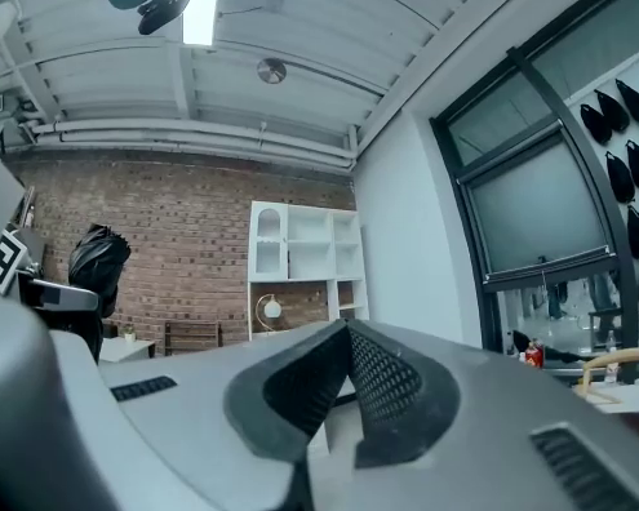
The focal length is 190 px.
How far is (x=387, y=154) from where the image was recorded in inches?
67.04

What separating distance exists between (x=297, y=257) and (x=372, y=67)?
1.934m

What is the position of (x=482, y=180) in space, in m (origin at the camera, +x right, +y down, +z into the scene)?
(1.205, -0.536, 1.080)

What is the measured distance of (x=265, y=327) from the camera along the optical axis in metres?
1.775

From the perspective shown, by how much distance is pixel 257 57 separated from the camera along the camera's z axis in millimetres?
1135

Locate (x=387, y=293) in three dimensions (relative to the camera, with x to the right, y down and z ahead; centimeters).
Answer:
(63.0, 36.8, 175.5)

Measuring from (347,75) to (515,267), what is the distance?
2.104 m

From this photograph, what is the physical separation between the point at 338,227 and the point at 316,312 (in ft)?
3.021

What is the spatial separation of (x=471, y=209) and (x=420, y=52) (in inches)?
56.77

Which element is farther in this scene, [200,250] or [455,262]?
[200,250]

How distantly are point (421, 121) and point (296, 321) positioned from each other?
87.30 inches

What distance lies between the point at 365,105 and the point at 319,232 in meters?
1.480

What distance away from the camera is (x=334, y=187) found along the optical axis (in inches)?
91.05

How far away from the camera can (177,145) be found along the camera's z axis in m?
1.649

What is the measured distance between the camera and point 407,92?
1.241 metres

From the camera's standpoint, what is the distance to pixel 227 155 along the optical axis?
6.349ft

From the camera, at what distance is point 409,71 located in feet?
3.736

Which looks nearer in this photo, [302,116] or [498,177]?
[498,177]

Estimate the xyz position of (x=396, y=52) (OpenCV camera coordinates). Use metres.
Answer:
(0.602, -1.698, 1.026)

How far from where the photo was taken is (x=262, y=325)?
1778mm

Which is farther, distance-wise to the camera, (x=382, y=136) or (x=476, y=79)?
(x=382, y=136)
